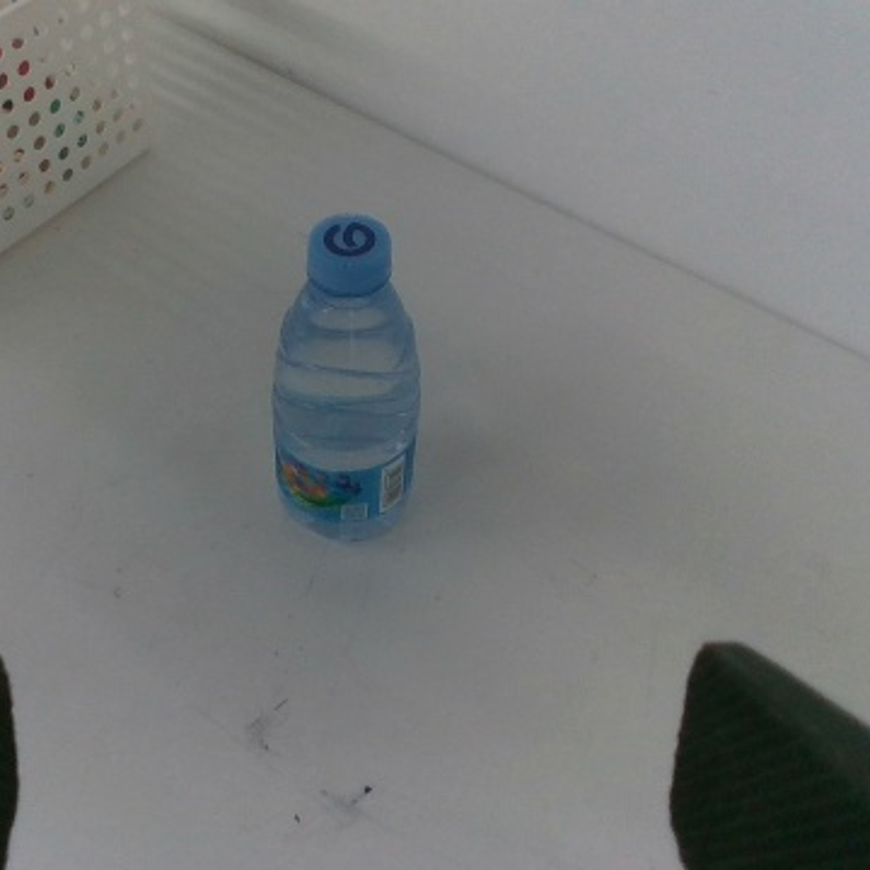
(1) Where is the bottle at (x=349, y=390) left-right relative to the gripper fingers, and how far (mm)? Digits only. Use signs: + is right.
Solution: 17
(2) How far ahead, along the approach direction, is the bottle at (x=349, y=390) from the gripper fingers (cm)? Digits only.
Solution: 32
